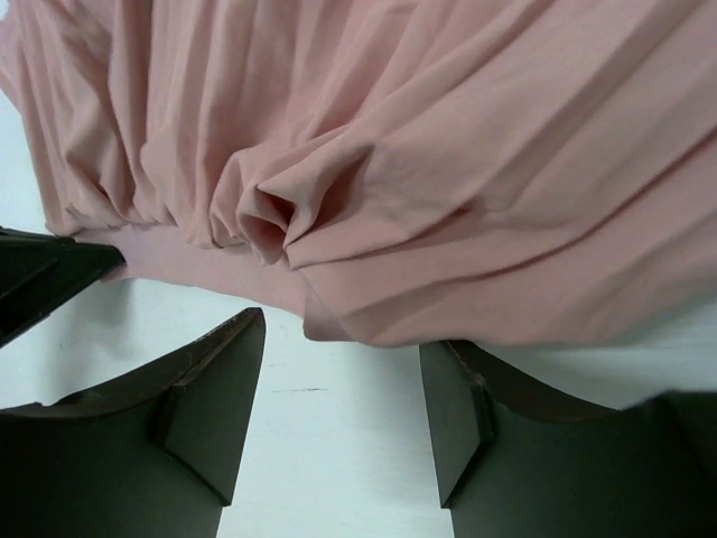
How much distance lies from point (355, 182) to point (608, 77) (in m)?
0.06

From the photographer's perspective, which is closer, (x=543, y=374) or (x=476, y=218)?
(x=476, y=218)

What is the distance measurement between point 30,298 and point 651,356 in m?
0.34

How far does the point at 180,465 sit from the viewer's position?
0.08m

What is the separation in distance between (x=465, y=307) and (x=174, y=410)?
73 mm

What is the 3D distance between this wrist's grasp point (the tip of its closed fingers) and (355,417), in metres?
0.07

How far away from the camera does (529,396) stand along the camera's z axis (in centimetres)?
7.8

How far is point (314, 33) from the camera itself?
14.5 cm

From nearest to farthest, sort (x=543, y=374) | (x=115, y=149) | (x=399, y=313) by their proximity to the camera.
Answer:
(x=399, y=313)
(x=543, y=374)
(x=115, y=149)

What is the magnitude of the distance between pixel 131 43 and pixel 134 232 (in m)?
0.11

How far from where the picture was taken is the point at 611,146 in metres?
0.09

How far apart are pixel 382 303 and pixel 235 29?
0.11m

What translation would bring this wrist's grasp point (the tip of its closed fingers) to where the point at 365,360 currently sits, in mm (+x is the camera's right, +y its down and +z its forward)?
(10, 22, 46)

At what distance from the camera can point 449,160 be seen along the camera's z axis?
10.2 centimetres

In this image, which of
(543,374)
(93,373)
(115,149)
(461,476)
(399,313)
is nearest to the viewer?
(461,476)

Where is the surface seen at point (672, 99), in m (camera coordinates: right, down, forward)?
(0.063, -0.035, 0.086)

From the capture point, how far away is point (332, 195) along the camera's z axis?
0.419ft

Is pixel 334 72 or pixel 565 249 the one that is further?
pixel 334 72

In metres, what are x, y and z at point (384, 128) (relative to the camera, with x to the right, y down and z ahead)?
(0.007, -0.037, 0.109)

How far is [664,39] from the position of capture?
8.7 cm

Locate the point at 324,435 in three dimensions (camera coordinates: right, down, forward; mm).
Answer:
(-17, 80, 217)

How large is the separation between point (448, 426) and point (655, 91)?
83 mm

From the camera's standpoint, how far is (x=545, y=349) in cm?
14.8

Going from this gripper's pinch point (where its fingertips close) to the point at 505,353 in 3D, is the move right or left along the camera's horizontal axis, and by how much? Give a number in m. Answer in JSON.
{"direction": "right", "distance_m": 0.059}

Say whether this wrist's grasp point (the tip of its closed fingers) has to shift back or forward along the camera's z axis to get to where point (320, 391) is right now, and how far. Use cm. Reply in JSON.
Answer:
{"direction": "forward", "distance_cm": 6.5}

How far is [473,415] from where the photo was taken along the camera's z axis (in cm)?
8.0

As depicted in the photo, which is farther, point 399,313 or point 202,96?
point 202,96
